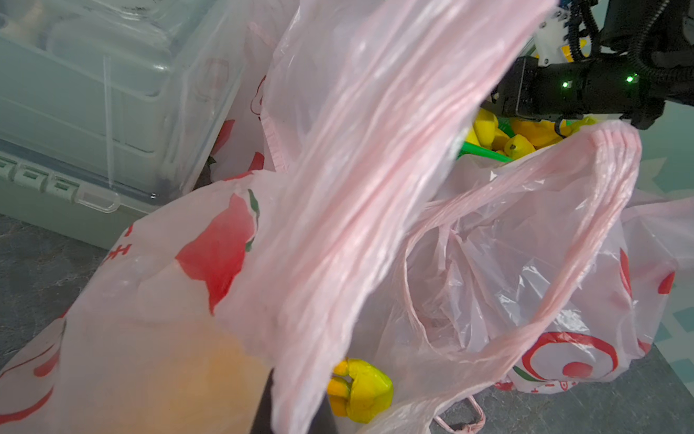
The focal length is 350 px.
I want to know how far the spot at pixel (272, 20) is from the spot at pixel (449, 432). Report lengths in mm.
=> 428
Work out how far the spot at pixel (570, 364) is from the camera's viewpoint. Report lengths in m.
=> 0.332
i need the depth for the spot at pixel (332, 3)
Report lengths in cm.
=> 33.1
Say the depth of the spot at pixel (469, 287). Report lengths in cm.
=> 36.0
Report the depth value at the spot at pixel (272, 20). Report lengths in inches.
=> 13.8
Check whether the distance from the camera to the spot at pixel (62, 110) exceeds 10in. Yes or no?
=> No.
